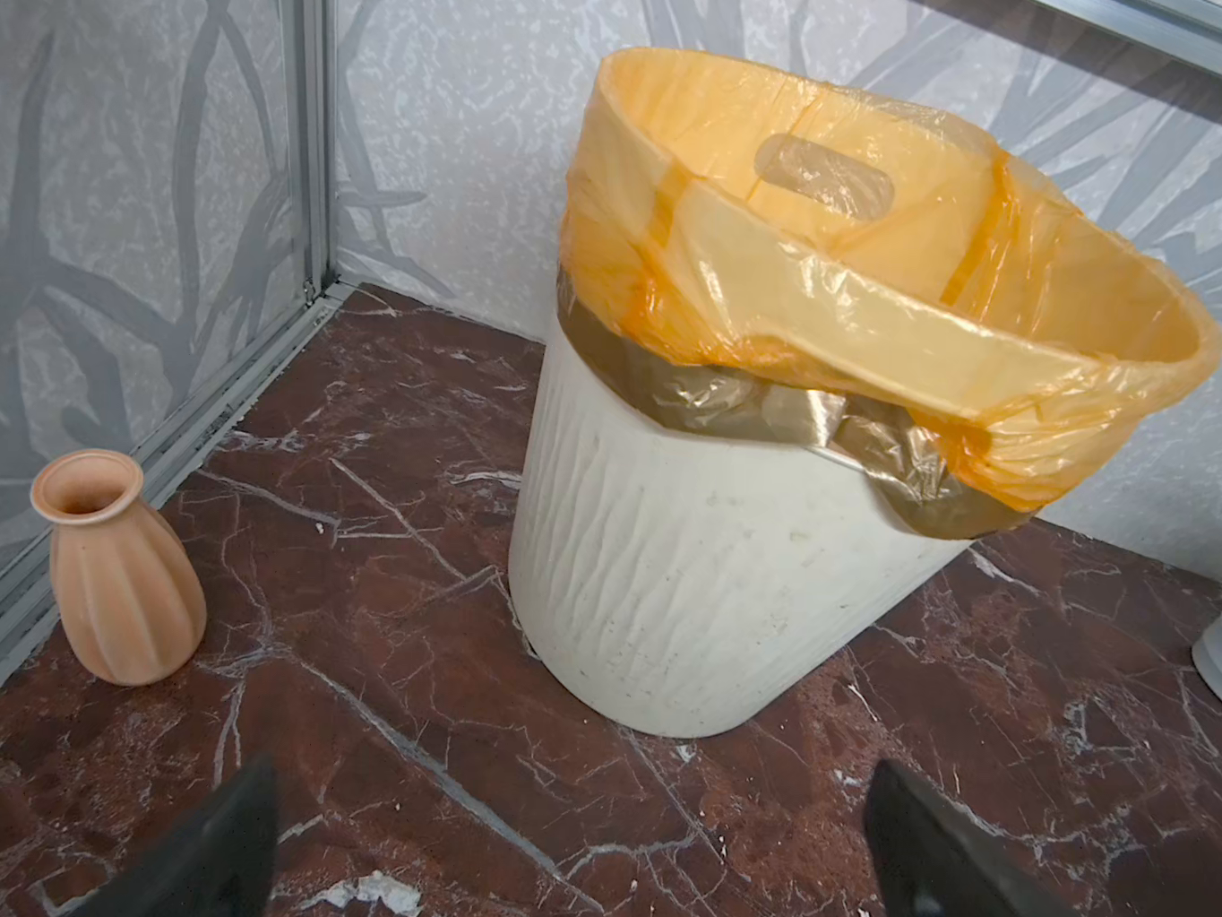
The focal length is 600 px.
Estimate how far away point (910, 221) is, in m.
0.367
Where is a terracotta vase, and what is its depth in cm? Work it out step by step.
Position in the image: (128, 589)
Opposite edges: (65, 455), (162, 678)
Size in pixels = sqrt((162 - 65)^2 + (678 - 455)^2) = 243 px
Physical size: about 12.0 cm
Distance = focal length * physical size / size in pixels = 600 * 12.0 / 243 = 29.6 cm
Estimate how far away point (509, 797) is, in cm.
33.7
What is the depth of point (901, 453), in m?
0.206
